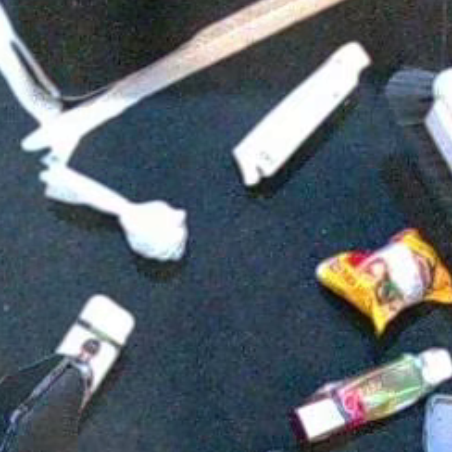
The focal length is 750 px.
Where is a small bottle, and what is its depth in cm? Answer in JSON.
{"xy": [375, 391], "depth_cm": 68.8}
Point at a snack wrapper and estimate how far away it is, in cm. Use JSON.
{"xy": [386, 273], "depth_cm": 67.8}
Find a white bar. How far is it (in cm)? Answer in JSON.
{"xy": [299, 113], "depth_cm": 69.5}
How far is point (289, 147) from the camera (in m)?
0.69
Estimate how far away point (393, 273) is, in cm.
67.9
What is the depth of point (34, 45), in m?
0.69
